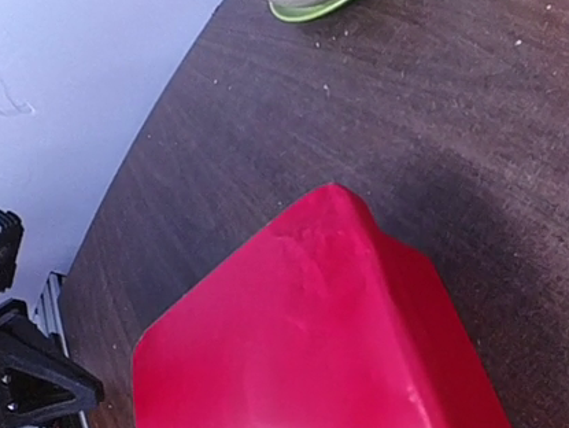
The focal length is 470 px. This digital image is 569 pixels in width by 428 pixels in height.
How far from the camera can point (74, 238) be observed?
64.6 centimetres

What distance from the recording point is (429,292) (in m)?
0.191

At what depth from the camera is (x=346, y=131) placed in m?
0.299

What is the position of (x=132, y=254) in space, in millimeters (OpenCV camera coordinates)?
(-156, 41, 460)

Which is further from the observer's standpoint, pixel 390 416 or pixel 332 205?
pixel 332 205

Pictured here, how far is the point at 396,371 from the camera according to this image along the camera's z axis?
14.2 cm

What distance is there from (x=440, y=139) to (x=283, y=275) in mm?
117

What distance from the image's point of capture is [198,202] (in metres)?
0.398

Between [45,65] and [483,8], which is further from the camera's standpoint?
[45,65]

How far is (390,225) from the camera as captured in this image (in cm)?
25.0

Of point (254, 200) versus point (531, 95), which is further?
point (254, 200)

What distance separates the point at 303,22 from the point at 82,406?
0.342 meters

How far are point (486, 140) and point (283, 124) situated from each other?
0.167m

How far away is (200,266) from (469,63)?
0.246m

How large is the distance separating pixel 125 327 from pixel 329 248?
0.311 metres

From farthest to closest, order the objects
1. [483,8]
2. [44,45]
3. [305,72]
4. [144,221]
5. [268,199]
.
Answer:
[44,45] → [144,221] → [305,72] → [268,199] → [483,8]

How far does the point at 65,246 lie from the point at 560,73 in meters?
0.657

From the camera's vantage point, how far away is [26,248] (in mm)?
621

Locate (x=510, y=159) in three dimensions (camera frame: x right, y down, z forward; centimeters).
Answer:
(11.1, -2.7, 20.9)

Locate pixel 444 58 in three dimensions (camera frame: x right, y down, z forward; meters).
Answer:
(0.095, -0.095, 0.259)

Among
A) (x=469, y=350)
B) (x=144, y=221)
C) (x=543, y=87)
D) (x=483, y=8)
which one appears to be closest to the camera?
(x=469, y=350)

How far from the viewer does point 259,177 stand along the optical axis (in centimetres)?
34.7

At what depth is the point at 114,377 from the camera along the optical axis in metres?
0.417
